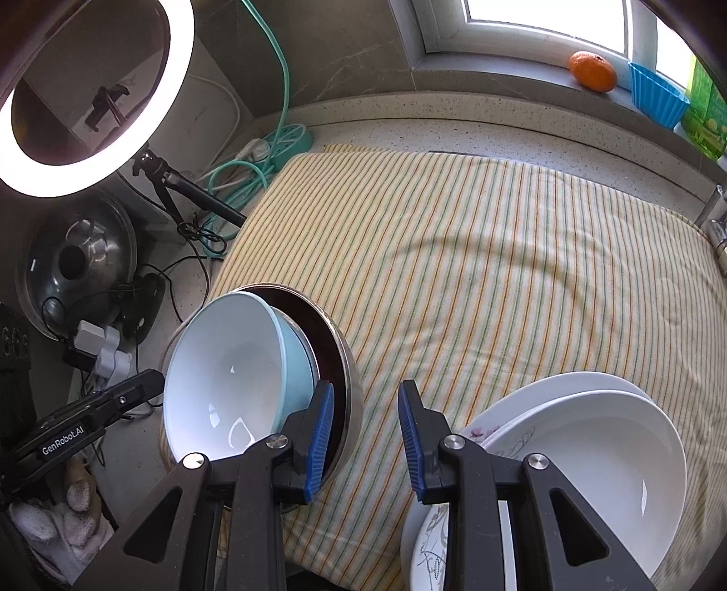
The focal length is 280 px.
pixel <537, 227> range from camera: 199 millimeters
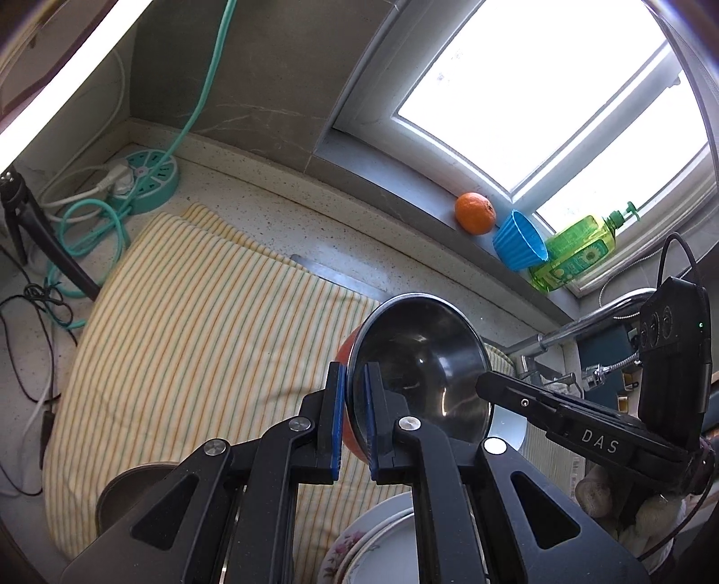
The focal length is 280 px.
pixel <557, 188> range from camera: 402 millimeters
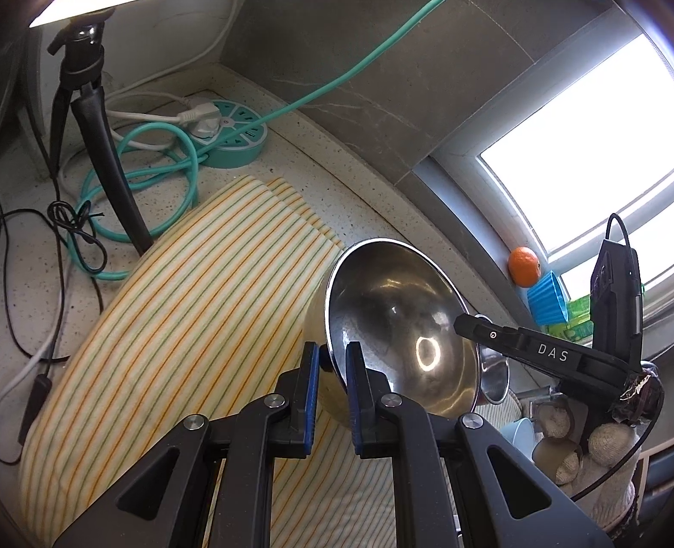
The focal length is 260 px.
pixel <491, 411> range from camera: 308 millimeters
